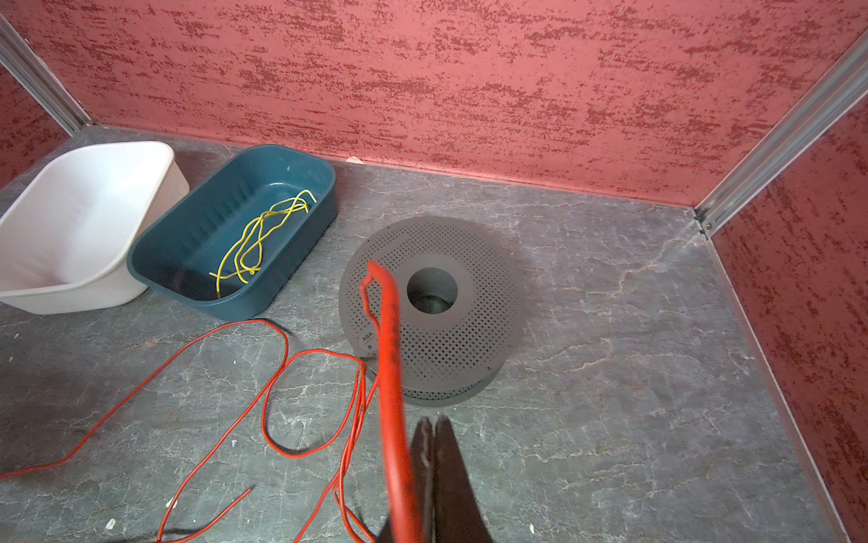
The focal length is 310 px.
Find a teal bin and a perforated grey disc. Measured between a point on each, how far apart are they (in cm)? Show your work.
Teal bin: at (197, 235), depth ≈ 41.8 cm
Perforated grey disc: at (469, 329), depth ≈ 30.7 cm
Offset in the image plane ≈ 37.2 cm
Depth offset = 41.8 - 30.7 = 11.1 cm
Straight-line distance = √(offset in the image plane² + depth offset²) = √(37.2² + 11.1²) = 38.8 cm
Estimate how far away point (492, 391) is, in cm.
33.9
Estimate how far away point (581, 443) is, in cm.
31.3
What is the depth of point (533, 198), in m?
0.507
